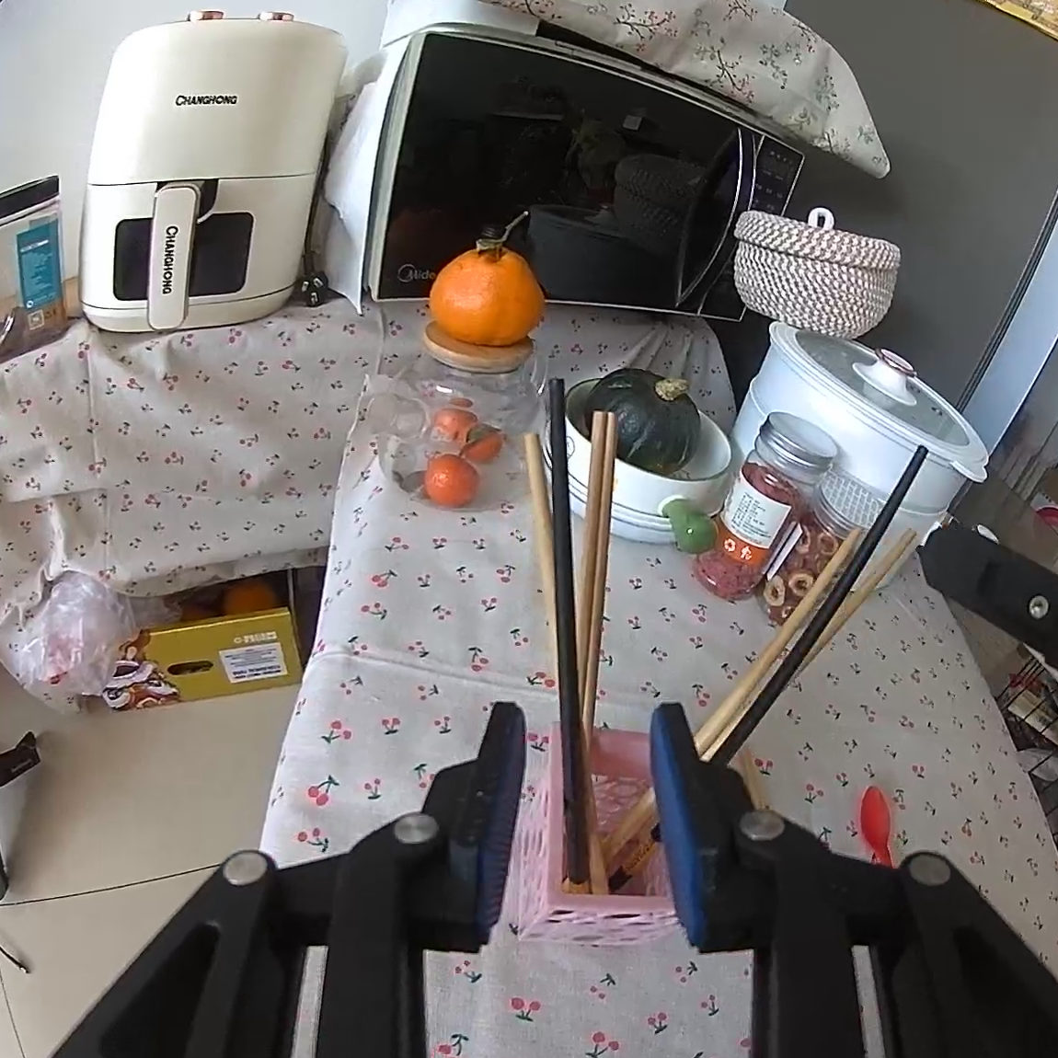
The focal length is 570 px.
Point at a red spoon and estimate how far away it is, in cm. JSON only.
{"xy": [874, 815], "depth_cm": 32.2}
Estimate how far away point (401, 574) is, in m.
0.37
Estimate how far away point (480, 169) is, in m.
0.37
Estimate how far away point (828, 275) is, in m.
0.41
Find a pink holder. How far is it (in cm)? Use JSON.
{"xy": [623, 924], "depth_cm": 20.8}
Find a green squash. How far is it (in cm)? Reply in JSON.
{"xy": [659, 425], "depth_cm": 42.2}
